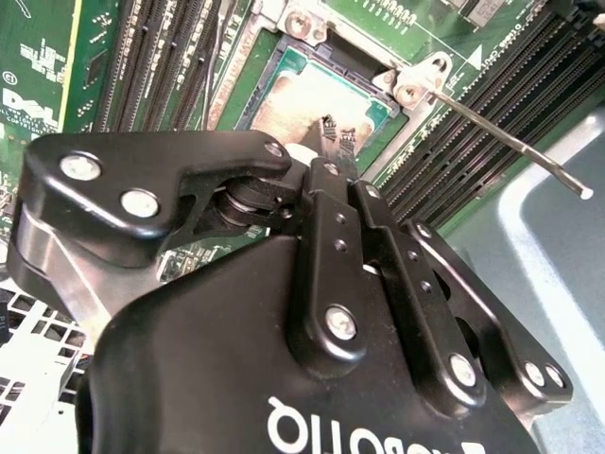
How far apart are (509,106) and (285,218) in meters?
0.095

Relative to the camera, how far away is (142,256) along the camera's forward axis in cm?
7.3

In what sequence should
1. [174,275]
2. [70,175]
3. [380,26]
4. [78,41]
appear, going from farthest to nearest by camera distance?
[174,275]
[380,26]
[78,41]
[70,175]

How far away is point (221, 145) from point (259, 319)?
55mm

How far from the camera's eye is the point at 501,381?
9.3 cm

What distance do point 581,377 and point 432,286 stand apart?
0.063 m

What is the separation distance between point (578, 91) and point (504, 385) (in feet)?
0.364

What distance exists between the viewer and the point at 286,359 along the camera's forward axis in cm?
6.5

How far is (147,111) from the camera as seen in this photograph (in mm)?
146

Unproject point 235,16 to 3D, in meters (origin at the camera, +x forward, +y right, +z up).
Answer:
(0.124, -0.022, 0.070)

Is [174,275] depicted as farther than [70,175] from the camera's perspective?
Yes

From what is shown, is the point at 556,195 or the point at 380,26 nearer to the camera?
the point at 380,26

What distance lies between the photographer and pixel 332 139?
0.469 ft

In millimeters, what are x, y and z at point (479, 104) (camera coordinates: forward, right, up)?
(141, 68, 46)

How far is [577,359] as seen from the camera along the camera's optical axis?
0.116 meters

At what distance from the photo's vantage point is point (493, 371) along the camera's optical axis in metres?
0.096

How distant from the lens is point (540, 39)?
12.5cm

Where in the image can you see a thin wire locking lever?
[504, 137]

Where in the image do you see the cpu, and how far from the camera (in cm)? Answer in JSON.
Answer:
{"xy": [288, 95], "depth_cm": 13.6}
